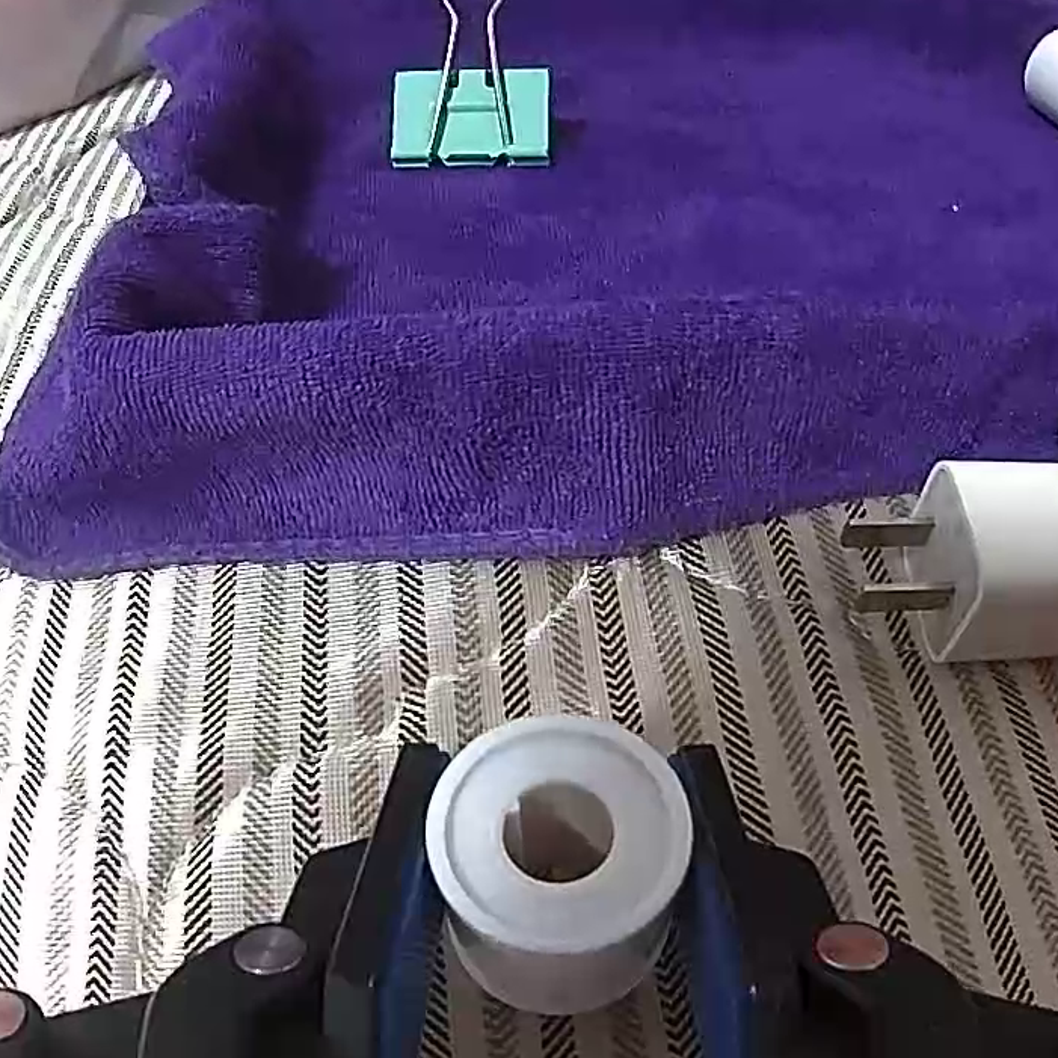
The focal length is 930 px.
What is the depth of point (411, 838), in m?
0.10
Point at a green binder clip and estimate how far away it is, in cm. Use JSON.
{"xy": [491, 113], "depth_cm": 22.4}
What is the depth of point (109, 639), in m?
0.14
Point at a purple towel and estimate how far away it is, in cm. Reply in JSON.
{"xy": [800, 255], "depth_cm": 20.4}
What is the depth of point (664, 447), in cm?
14.3
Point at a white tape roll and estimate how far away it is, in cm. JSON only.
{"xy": [557, 827], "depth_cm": 10.1}
